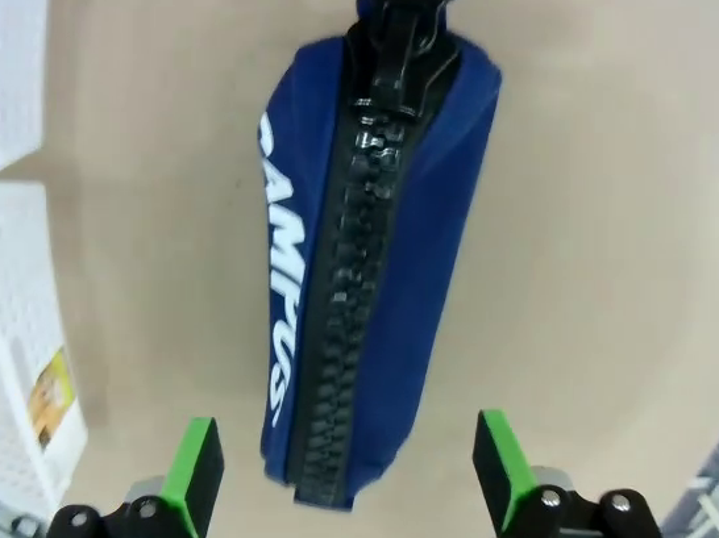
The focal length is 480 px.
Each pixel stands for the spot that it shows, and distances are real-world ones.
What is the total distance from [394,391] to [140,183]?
0.539 ft

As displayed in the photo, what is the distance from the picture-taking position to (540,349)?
259 millimetres

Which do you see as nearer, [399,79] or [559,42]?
[399,79]

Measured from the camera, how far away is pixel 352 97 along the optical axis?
130mm

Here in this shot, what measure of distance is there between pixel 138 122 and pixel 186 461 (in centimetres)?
17.6

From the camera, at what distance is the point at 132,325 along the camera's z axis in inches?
10.24

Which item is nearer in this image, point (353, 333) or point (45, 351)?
point (353, 333)

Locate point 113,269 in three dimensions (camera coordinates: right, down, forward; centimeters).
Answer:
(-13.9, -0.1, 24.6)

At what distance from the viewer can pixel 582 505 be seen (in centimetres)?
9.2

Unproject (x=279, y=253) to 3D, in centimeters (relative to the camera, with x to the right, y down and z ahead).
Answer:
(-3.5, -0.7, 20.8)

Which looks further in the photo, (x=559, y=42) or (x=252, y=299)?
(x=252, y=299)

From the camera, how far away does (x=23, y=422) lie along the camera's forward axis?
20.3 cm

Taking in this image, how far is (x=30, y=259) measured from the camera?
0.706 feet

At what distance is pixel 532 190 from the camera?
0.737 ft

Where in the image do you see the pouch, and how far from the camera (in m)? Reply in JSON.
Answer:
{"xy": [361, 255], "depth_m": 0.137}

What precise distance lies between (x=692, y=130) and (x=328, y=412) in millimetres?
233

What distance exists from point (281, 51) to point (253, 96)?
0.081ft

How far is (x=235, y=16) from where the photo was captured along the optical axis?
0.639 feet
